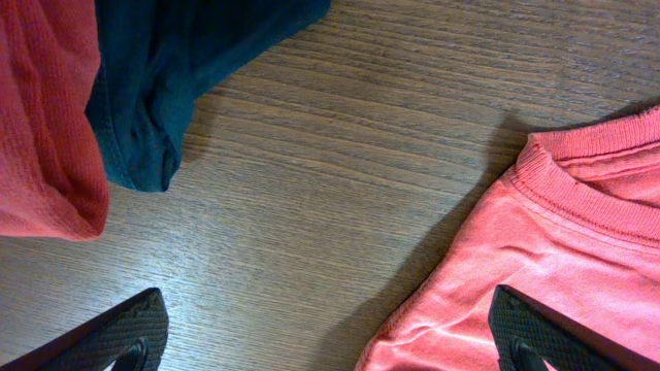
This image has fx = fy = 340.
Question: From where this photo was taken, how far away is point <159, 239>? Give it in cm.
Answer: Around 17.5 cm

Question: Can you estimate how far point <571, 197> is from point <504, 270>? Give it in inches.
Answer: Around 1.7 in

